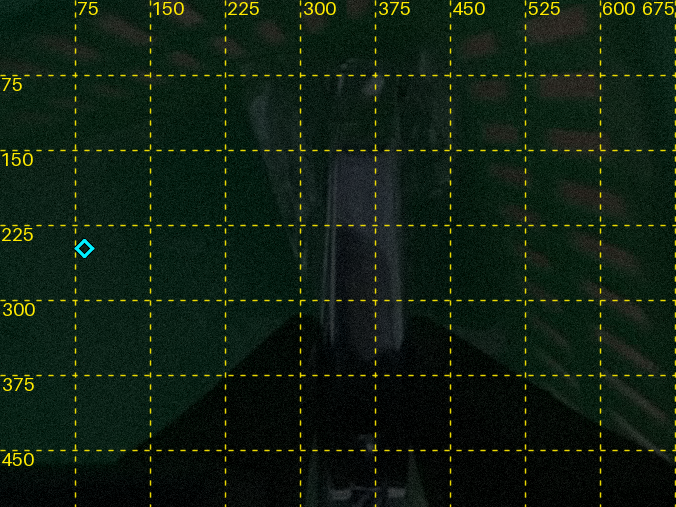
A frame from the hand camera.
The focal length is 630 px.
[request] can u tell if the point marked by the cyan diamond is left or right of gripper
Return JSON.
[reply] {"result": "left"}
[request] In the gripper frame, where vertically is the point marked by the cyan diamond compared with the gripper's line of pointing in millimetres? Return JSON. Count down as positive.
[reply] {"down_mm": -9}
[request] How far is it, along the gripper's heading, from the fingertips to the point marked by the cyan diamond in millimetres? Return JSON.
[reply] {"result_mm": 19}
